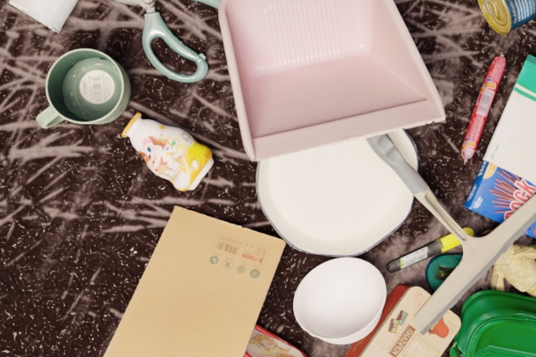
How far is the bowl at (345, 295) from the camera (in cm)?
97.7
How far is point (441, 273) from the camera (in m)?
1.01
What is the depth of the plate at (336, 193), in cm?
98.2
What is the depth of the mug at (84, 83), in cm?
90.0
